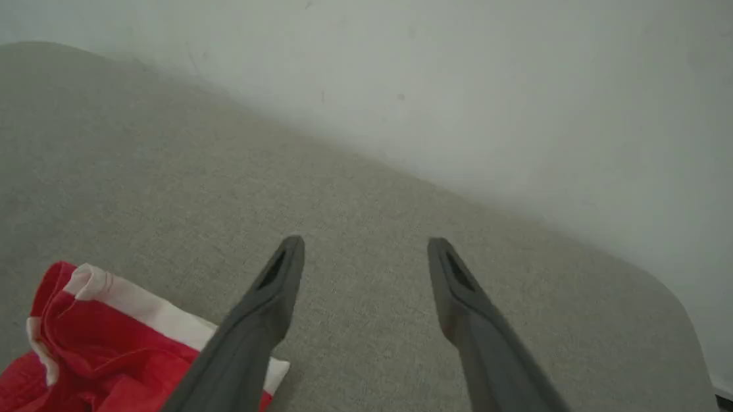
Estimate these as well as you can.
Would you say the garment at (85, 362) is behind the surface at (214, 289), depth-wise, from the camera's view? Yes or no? No.
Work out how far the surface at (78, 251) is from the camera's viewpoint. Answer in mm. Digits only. 264
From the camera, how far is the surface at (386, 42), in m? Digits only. 0.433
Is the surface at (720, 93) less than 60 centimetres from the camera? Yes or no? Yes.
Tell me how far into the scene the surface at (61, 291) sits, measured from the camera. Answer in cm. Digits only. 18.4
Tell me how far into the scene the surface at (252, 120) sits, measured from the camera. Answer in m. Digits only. 0.427
